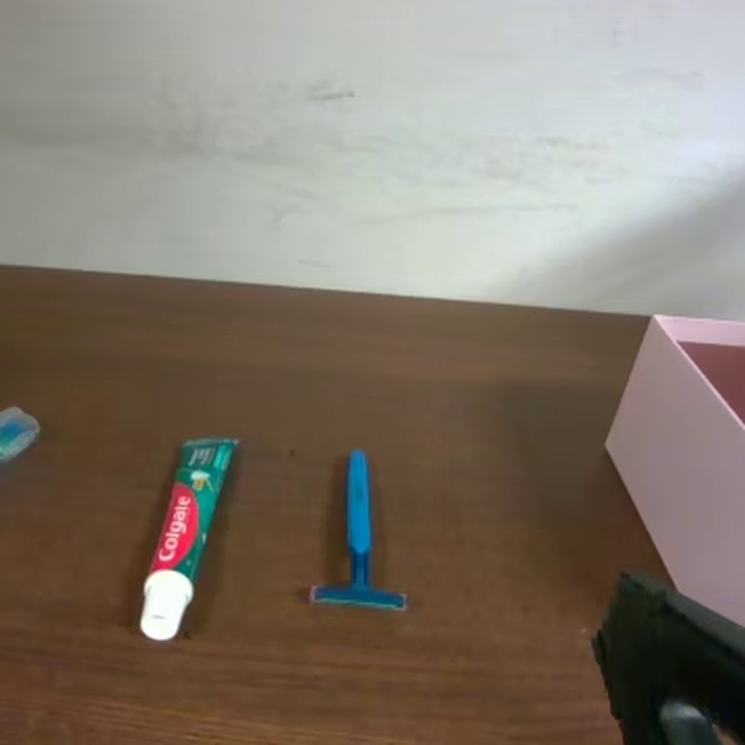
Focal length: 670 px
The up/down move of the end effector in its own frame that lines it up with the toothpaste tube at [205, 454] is 14 cm down.
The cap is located 20 cm from the end effector's fingertips.
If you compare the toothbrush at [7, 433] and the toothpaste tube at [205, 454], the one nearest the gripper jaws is the toothpaste tube.
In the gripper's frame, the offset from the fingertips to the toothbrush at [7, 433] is 16 cm left, 13 cm down and 26 cm forward.
